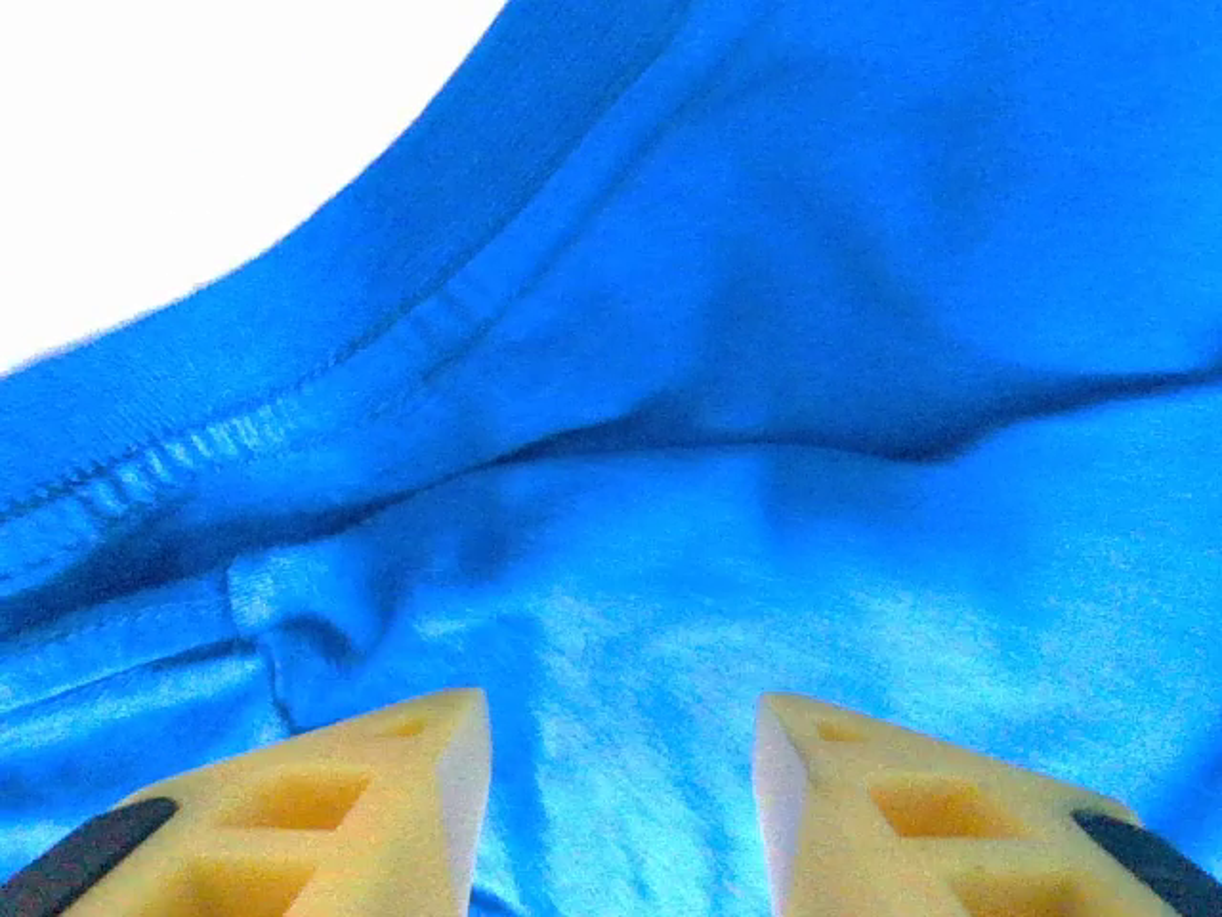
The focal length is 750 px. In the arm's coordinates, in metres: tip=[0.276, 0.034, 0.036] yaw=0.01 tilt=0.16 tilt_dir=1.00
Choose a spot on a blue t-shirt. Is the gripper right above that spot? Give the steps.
Blue t-shirt: at (753, 344)
Going straight down, the gripper lands at: (608, 620)
Gap right in the picture ≈ 0.021 m
Gap up in the picture ≈ 0.043 m
Picture right, in the arm's axes = (cos(yaw), sin(yaw)) = (cos(0.01), sin(0.01)) = (1.000, 0.010)
Picture up, in the arm's axes = (-sin(yaw), cos(yaw)) = (-0.010, 1.000)
Move = gap right * picture right + gap up * picture up = 0.021 * (1.000, 0.010) + 0.043 * (-0.010, 1.000) = (0.021, 0.043) m
Goal = tip + move = (0.276, 0.034) + (0.021, 0.043) = (0.297, 0.077) m
Length of the move = sqrt(0.021^2 + 0.043^2) = 0.048 m
Lined up (within 0.02 m)? 0.048 >= 0.02, so no
